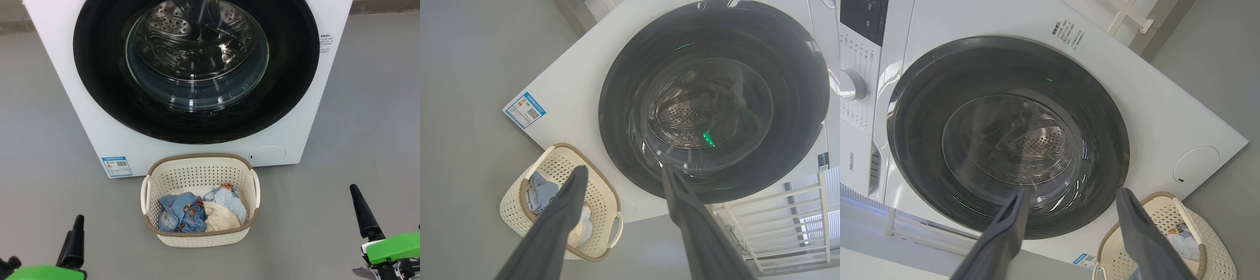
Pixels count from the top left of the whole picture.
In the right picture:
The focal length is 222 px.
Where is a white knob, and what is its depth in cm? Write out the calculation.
Location: (850, 84)
Opposite edges: (847, 68), (850, 100)
Span in pixels = sqrt((850 - 847)**2 + (100 - 68)**2) = 32 px
Actual span ~ 5.6 cm
Depth = focal length * actual span / span in pixels = 222 * 5.6 / 32 = 38.8 cm
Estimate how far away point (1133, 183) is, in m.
0.523
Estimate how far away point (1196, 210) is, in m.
0.539
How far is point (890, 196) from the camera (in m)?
0.508
